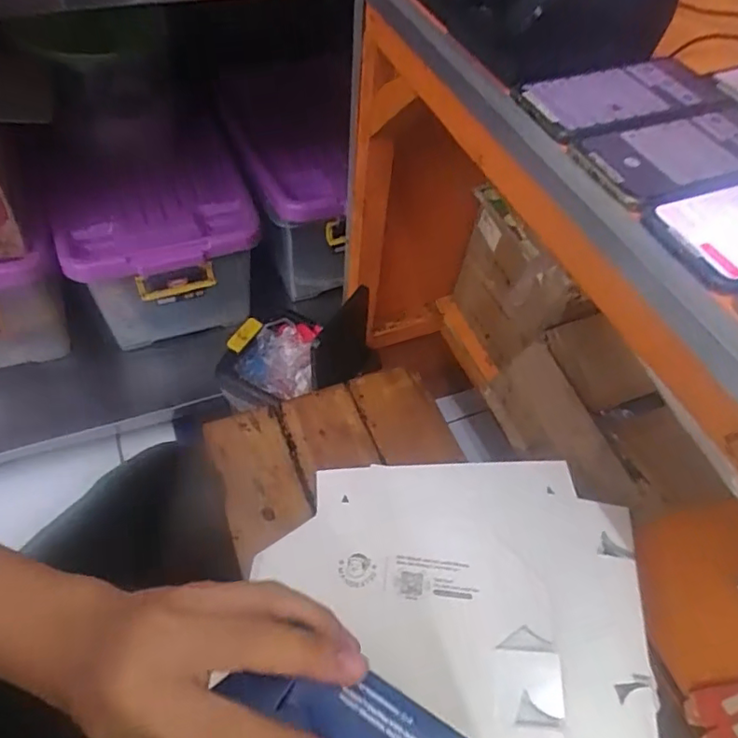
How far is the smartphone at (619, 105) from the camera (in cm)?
46.3
